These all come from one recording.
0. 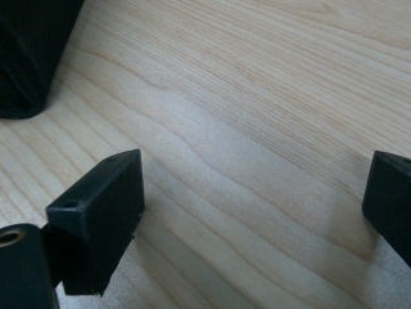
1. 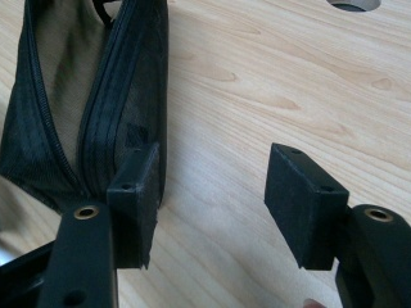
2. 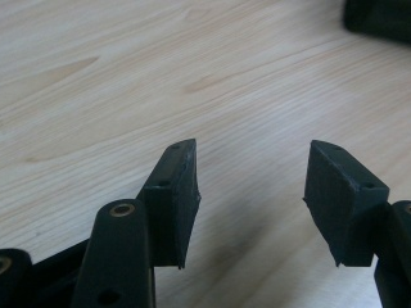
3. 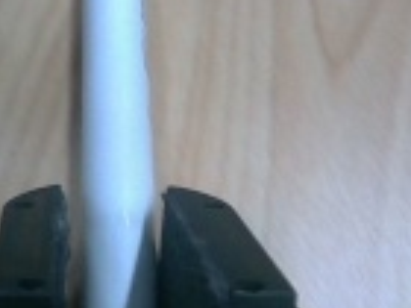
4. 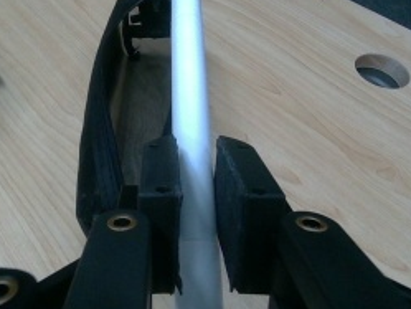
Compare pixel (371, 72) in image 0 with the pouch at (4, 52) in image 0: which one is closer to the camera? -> The pouch at (4, 52) in image 0.
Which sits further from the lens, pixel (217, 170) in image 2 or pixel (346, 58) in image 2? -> Pixel (346, 58) in image 2.
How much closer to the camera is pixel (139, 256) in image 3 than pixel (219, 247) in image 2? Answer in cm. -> 3.1 cm.
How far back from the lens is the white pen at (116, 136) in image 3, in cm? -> ~10.7 cm.
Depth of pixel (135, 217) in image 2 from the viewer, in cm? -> ~7.0 cm.
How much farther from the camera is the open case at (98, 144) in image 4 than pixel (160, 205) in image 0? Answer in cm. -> 8.0 cm.
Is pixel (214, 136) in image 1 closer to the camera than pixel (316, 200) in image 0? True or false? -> False.
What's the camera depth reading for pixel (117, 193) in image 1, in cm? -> ~6.8 cm.
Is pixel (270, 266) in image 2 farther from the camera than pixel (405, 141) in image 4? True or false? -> False.
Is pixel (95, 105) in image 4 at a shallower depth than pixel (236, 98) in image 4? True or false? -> True.
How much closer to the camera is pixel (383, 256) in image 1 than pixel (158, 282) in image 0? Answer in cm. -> 3.4 cm.
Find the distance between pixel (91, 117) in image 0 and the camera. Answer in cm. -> ~12.4 cm.
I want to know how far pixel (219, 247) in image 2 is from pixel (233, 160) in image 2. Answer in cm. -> ~4.4 cm.
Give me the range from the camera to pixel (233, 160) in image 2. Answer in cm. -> ~14.3 cm.
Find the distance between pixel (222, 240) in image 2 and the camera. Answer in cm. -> ~12.5 cm.
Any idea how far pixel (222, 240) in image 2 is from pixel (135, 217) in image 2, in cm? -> ~6.5 cm.
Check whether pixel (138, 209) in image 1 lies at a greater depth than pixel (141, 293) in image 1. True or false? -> False.
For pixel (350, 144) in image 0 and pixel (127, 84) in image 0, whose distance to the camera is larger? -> Pixel (127, 84) in image 0.
